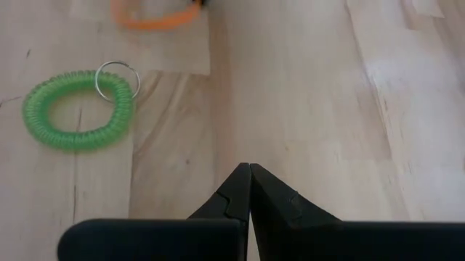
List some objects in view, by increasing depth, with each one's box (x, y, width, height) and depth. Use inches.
1. green spiral wrist keychain: [23, 61, 118, 90], 4.8 in
2. orange wristband: [110, 0, 92, 30], 6.7 in

